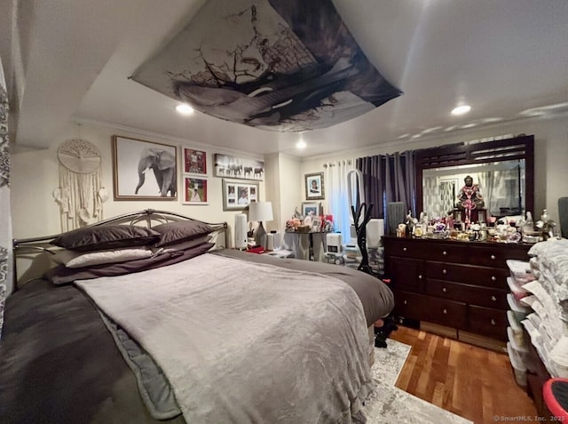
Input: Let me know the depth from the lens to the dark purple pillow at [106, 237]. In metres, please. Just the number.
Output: 2.00
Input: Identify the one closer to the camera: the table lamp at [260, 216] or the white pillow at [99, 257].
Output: white pillow
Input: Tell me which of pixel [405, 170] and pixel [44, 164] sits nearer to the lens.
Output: pixel [44, 164]
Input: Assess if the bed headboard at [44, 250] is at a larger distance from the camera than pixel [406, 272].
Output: Nope.
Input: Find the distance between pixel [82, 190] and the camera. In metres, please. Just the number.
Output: 2.20
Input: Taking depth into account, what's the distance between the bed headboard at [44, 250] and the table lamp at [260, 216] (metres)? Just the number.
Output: 1.90
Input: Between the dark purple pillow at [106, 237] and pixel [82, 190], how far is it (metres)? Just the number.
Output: 0.53
